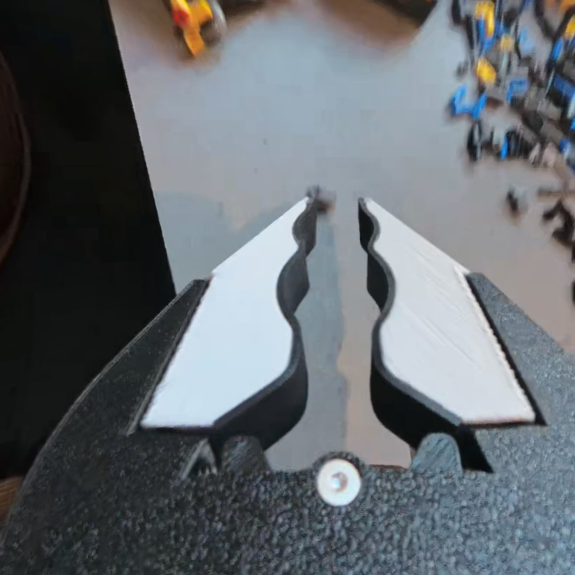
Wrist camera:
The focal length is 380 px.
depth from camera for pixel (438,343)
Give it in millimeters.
Looks like 76 millimeters.

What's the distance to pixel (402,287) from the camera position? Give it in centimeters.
Somewhere near 9.0 centimeters.

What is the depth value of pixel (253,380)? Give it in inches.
2.9 inches, roughly.

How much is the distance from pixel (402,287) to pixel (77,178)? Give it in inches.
10.6 inches or so.

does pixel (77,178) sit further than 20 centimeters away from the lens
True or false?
true

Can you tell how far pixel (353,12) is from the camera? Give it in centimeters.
Pixel (353,12) sits about 20.9 centimeters away.

